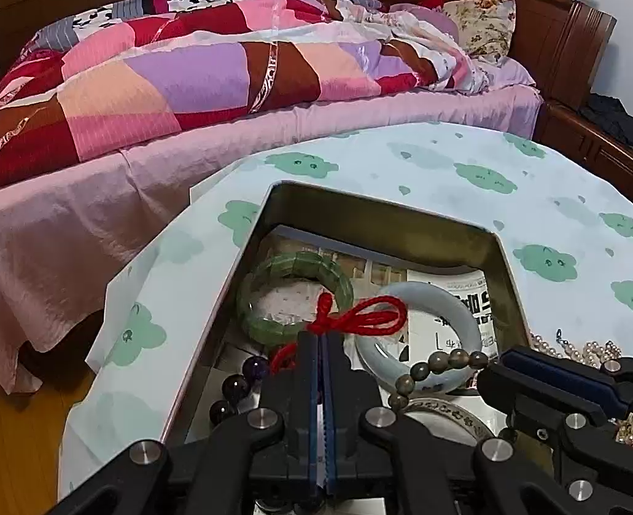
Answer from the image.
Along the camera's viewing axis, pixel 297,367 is 4.0 inches out.
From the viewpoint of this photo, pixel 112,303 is 10.6 inches away.
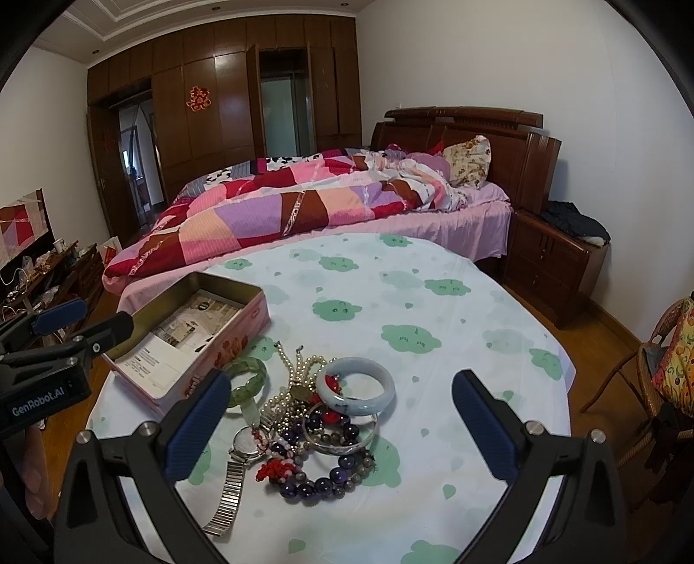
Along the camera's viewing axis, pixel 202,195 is 43.1 inches out.
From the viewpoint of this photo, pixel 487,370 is 9.7 inches away.
